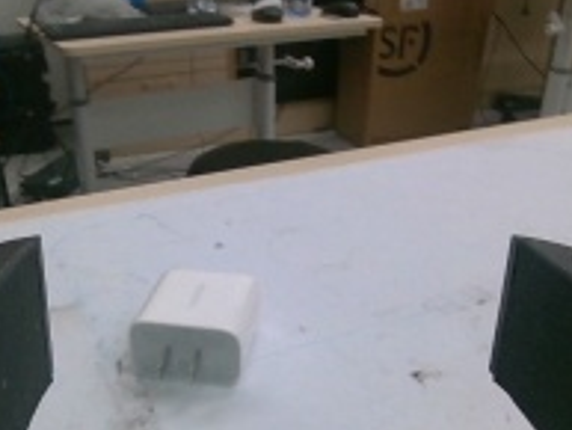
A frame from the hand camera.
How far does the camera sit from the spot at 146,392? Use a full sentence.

The distance between the lens and the spot at 146,392 is 25.6 centimetres.

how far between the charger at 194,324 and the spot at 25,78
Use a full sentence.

The charger at 194,324 and the spot at 25,78 are 257.5 centimetres apart.

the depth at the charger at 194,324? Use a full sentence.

The range from the camera to the charger at 194,324 is 25.3 centimetres.

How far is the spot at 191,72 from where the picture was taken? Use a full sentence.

The range from the camera to the spot at 191,72 is 243.1 centimetres.

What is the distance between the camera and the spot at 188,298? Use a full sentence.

The distance from the camera to the spot at 188,298 comes out to 27.2 centimetres.

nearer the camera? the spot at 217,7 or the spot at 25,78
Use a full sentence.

Checking the spot at 217,7 against the spot at 25,78, the one with less depth is the spot at 217,7.

